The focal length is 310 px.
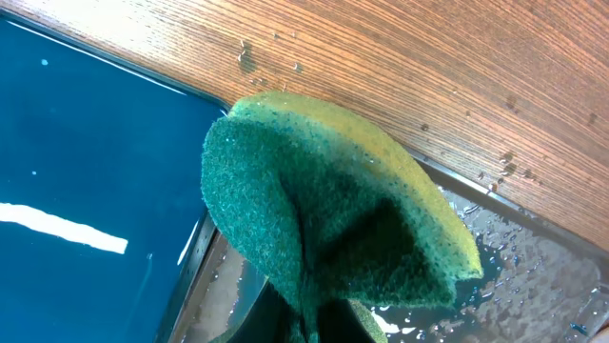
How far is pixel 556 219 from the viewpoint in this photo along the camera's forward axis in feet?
0.94

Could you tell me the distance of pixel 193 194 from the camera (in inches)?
8.41

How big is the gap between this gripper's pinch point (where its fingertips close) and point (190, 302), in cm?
18.1

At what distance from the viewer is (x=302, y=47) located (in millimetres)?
201

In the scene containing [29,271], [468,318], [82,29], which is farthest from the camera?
[468,318]

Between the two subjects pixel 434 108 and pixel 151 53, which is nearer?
pixel 151 53

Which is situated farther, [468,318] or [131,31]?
[468,318]

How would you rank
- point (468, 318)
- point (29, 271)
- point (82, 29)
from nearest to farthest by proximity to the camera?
point (82, 29), point (29, 271), point (468, 318)

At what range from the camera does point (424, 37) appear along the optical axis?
8.44 inches

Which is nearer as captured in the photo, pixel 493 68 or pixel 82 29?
pixel 82 29

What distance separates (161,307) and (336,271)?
0.21 metres

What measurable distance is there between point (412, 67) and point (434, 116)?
4.2 cm

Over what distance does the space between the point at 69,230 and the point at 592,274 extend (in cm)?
47.3

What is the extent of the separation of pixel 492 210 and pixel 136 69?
292mm

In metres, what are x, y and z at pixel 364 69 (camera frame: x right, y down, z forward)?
(0.041, -0.071, 0.213)

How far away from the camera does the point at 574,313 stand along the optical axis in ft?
1.08

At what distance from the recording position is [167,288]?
9.10 inches

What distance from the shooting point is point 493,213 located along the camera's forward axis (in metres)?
0.27

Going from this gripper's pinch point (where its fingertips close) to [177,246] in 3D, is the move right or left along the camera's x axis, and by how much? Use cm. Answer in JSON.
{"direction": "left", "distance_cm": 9.2}

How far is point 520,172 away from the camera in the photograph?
26.4 cm

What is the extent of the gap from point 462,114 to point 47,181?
0.29 m

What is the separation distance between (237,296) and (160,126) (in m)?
0.14

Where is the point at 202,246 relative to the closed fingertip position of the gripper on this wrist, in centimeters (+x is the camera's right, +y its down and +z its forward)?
(-7.5, 2.0, 13.1)

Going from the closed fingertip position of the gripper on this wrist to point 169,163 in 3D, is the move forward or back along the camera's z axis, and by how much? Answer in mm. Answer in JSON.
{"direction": "forward", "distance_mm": 109}

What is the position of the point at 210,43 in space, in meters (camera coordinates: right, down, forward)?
(-0.059, -0.080, 0.190)

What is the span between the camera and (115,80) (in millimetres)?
184

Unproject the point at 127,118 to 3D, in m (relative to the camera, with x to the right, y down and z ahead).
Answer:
(-0.111, -0.033, 0.191)
